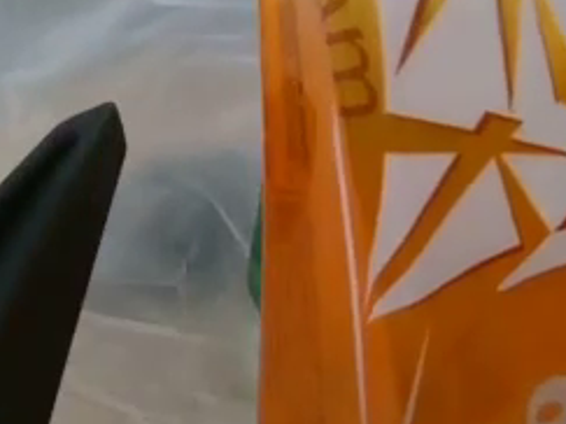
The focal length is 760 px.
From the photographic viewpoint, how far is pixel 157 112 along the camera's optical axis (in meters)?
0.232

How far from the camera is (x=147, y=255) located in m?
0.239

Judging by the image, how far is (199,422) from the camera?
7.72 inches

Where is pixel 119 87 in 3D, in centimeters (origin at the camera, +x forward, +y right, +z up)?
(22.4, -4.6, 3.6)

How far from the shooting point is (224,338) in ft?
0.705

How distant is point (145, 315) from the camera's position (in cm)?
22.5

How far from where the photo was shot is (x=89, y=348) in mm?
217

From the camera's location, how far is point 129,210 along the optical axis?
245 mm

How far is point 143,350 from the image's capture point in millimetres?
216

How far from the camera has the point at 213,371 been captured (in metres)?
0.208

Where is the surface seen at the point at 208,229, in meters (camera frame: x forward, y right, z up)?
(0.236, -0.021, -0.005)
